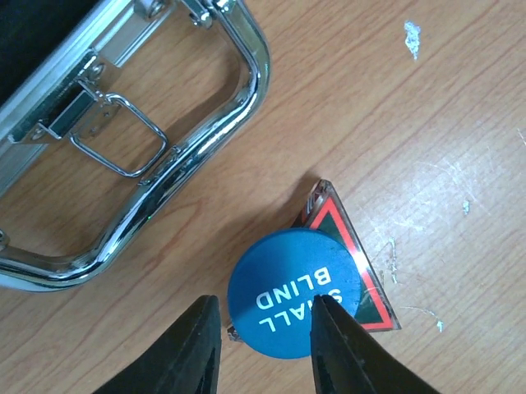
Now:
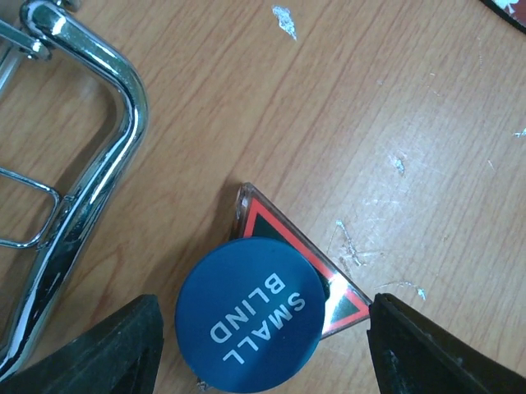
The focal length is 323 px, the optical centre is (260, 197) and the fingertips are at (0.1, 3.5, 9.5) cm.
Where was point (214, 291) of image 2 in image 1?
[271, 265]
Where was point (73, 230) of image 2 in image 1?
[171, 178]
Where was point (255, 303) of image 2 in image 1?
[301, 286]
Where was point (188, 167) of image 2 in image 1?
[279, 149]
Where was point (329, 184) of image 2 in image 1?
[396, 203]
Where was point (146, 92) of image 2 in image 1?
[270, 75]
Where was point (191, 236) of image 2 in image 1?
[262, 211]
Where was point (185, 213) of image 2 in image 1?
[263, 188]
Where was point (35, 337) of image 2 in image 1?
[117, 253]
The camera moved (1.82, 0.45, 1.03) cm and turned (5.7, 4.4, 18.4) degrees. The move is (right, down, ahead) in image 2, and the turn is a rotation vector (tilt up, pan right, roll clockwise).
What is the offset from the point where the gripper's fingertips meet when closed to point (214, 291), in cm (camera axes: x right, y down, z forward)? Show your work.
In image 1: (271, 265)
Lens distortion: small
With the camera's turn undone = (271, 265) rotated by (-5.7, -4.4, -18.4) degrees = (273, 295)
Shift in x = 273 − 214 = 59 px
Pixels from centre = 273 − 260 = 13 px
Depth = (focal length × move right − pixels from centre × move ahead) / shift = (323 × 1.82 − 13 × 1.03) / 59 = (587.86 − 13.39) / 59 = 574.47 / 59 = 9.7 cm
Right of the camera = (x − centre x) × depth / focal length = (214 − 260) × 9.7 / 323 = -1.4 cm
Down from the camera = (y − centre y) × depth / focal length = (291 − 197) × 9.7 / 323 = 2.8 cm
From the fingertips = (right, down, depth) − fingertips = (-1.4, 2.8, 9.7) − (0.1, 3.5, 9.5) = (-1.5, -0.7, 0.2) cm
Between the fingers? yes
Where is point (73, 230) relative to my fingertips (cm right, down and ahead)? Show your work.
In image 1: (171, 178)
Lens distortion: small
With the camera's turn undone = (171, 178) rotated by (-5.7, -4.4, -18.4) degrees = (147, 243)
Shift in x = 147 − 73 = 74 px
Pixels from centre = 147 − 260 = -113 px
Depth = (focal length × move right − pixels from centre × move ahead) / shift = (323 × 1.82 − (-113) × 1.03) / 74 = (587.86 − (-116.39)) / 74 = 704.25 / 74 = 9.5 cm
Right of the camera = (x − centre x) × depth / focal length = (73 − 260) × 9.5 / 323 = -5.5 cm
Down from the camera = (y − centre y) × depth / focal length = (230 − 197) × 9.5 / 323 = 1.0 cm
From the fingertips = (right, down, depth) − fingertips = (-5.5, 1.0, 9.5) − (0.1, 3.5, 9.5) = (-5.6, -2.5, 0.0) cm
Between the fingers? no
